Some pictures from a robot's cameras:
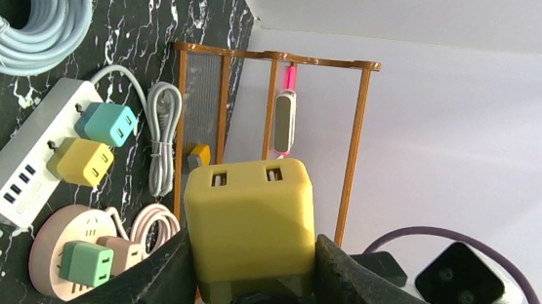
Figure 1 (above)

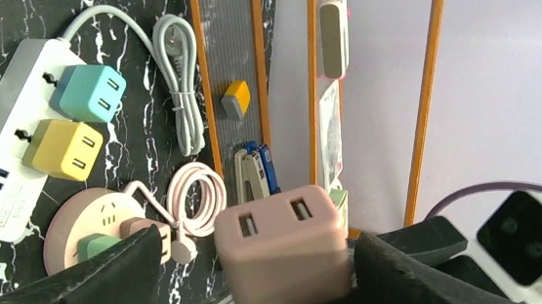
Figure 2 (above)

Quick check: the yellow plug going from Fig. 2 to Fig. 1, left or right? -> right
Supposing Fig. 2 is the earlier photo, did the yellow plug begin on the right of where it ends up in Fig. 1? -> no
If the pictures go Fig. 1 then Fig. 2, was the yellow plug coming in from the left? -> no
